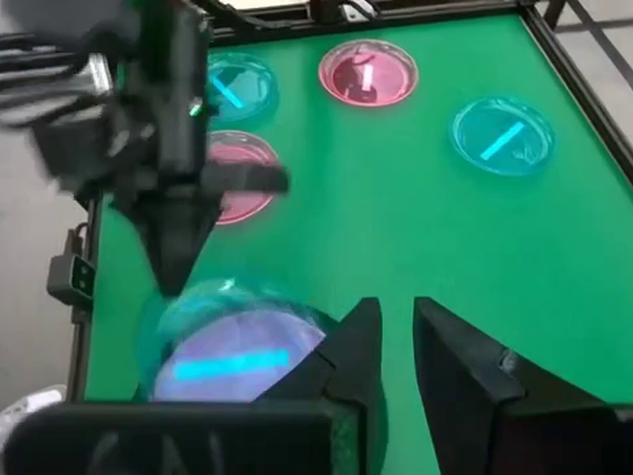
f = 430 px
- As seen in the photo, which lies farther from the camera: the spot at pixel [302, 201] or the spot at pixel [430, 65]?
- The spot at pixel [430, 65]
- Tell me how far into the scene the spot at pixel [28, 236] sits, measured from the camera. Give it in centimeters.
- 149.6 cm
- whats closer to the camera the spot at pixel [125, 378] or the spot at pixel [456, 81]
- The spot at pixel [125, 378]
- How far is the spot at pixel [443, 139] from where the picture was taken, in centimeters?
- 61.6 cm
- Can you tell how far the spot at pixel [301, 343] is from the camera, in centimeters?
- 43.1 cm
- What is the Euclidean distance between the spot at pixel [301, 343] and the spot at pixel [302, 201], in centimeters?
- 20.9 cm
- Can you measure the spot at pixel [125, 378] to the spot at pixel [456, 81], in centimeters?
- 62.2 cm
